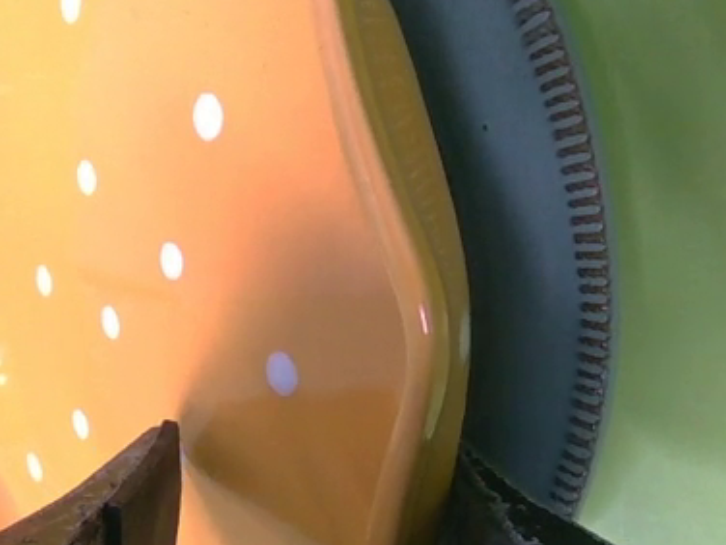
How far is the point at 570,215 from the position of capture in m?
0.13

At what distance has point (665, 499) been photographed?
0.480ft

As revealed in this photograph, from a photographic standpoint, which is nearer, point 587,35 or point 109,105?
point 587,35

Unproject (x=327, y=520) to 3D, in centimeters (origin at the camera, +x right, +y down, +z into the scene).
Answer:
(-0.6, 4.1, 13.5)

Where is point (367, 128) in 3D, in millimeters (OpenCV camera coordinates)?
(0, -19, 112)

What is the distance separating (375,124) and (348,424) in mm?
47

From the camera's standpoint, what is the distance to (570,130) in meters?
0.12

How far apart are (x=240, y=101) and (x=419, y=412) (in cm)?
5.9

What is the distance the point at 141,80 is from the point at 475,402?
0.08 m

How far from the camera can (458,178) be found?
5.37 inches

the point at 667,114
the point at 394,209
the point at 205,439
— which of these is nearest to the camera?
the point at 394,209

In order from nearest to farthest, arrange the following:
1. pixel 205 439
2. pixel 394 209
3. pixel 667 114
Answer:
pixel 394 209 → pixel 667 114 → pixel 205 439

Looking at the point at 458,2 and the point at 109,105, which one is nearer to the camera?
the point at 458,2

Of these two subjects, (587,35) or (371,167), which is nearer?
(371,167)

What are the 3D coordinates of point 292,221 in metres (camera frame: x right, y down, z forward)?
(-0.011, -0.008, 0.133)

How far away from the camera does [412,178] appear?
116mm

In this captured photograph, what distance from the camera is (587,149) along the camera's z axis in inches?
4.83

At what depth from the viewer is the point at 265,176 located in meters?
0.14

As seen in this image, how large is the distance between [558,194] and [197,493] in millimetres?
87

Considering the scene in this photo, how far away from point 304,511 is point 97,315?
0.211ft

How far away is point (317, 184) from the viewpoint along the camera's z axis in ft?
0.42

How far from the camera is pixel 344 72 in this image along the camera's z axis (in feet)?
0.37

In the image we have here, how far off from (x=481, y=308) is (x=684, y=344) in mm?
34
